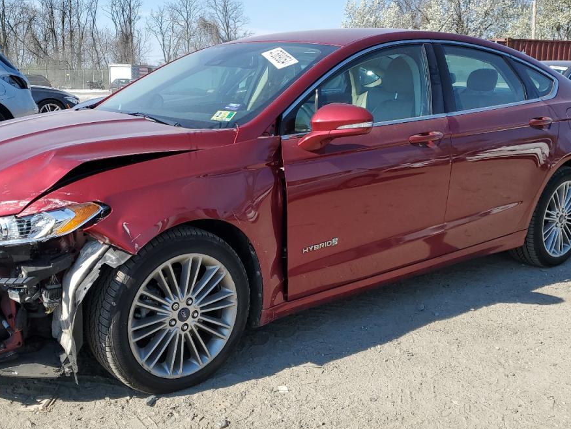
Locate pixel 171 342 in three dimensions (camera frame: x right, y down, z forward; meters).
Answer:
(-0.54, 0.60, 2.93)

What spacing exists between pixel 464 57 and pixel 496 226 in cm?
116

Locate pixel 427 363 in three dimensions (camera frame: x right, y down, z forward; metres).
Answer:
(0.75, 0.79, 3.41)

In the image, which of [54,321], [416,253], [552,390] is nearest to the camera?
[54,321]

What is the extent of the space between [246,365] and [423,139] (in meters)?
1.67

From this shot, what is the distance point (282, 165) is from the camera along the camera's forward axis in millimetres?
3152

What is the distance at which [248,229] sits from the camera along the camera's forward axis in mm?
3044

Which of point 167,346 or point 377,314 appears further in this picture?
point 377,314

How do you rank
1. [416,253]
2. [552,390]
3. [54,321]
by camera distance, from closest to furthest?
[54,321], [552,390], [416,253]

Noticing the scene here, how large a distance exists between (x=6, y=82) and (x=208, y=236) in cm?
792

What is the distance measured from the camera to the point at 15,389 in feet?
9.67

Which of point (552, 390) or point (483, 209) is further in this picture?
point (483, 209)

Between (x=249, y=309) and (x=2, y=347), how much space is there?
3.99 ft

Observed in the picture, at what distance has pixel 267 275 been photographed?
3.18m

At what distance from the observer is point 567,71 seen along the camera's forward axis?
42.2ft

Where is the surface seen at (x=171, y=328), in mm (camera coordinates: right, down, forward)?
(-535, 531, 2911)

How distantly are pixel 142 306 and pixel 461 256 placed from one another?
7.60 ft

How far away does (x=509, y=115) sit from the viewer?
4.37 metres

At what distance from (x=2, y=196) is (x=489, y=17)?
183ft

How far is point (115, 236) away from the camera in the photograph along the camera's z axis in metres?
2.58

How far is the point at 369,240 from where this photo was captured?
141 inches

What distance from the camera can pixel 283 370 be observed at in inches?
128

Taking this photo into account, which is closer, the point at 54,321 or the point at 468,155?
the point at 54,321
